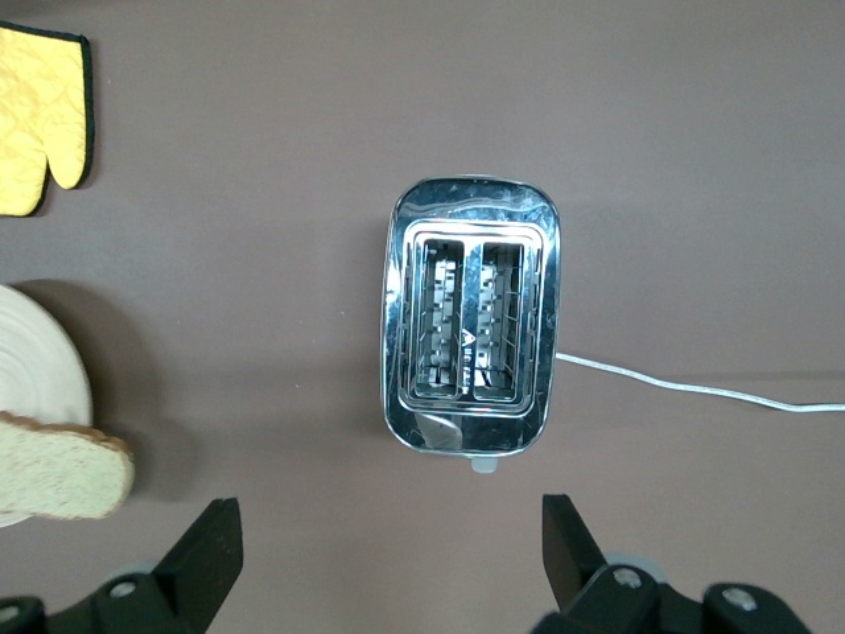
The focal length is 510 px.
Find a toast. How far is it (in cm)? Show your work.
Location: (62, 472)
Edges: (57, 518), (69, 424)
Span in the image = sqrt((69 - 57)**2 + (518 - 424)**2) = 95 px
Physical span ~ 11.0 cm
Distance = focal length * physical span / span in the image = 510 * 11.0 / 95 = 59.1 cm
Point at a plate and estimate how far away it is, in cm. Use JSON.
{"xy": [45, 388], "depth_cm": 64.0}
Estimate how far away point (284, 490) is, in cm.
65.5
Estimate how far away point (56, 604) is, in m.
0.678
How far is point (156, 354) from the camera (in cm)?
64.9
